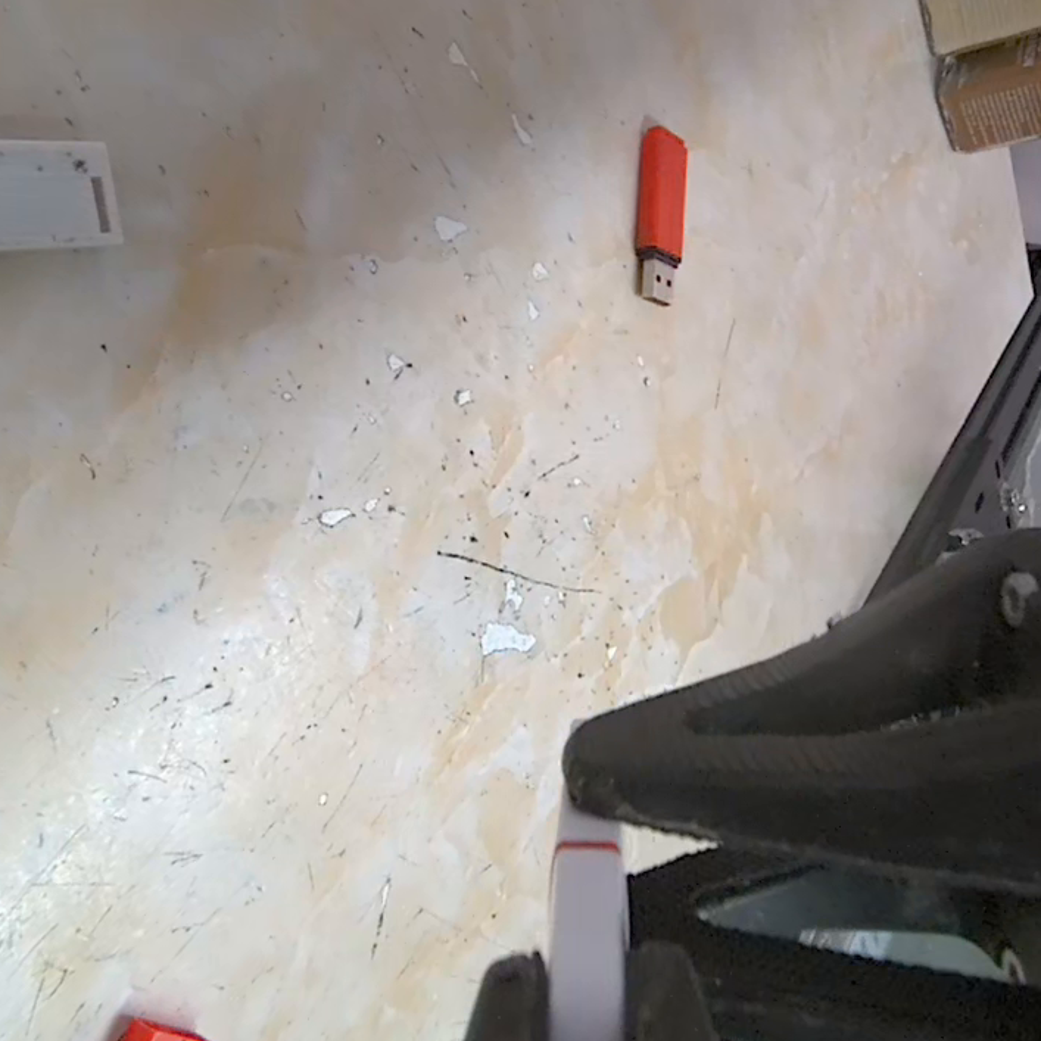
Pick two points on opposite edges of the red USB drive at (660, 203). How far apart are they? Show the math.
Real size ≈ 5.4 cm
Endpoints: (656, 303), (664, 127)
Apparent size = √((664 − 656)² + (303 − 127)²) = 176 px
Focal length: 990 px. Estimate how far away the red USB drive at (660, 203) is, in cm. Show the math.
Depth = focal length × real size ÷ apparent size = 990 × 5.4 ÷ 176 = 30.4 cm
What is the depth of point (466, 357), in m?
0.262
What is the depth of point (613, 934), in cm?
9.5
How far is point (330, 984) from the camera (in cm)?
22.8
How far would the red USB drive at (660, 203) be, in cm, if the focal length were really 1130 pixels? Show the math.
Depth = focal length × real size ÷ apparent size = 1130 × 5.4 ÷ 176 = 34.7 cm
